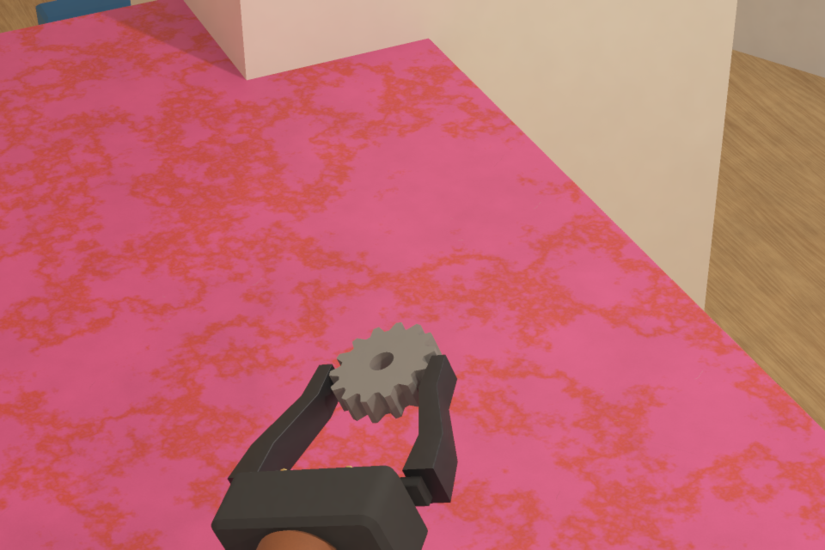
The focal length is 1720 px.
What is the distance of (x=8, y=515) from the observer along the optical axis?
967 millimetres

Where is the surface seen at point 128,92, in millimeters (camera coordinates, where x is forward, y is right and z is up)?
(1356, -224, 144)

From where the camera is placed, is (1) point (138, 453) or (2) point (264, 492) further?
(1) point (138, 453)

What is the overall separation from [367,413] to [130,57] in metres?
0.665

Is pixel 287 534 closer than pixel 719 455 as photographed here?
Yes

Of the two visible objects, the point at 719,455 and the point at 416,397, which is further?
the point at 719,455

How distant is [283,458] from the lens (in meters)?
0.819

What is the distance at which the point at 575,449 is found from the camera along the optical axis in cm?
100.6

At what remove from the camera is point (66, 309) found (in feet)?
3.685

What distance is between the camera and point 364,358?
2.760 ft

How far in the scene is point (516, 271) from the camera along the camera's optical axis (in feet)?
3.776

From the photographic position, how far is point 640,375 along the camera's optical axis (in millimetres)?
1060

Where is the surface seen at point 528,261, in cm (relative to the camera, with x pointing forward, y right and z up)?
(116.0, 7.9, 0.9)

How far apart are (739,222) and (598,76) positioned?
45.24 inches

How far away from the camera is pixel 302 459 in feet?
3.286

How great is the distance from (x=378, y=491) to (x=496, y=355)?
34.9 cm

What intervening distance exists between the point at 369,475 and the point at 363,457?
25.7 centimetres
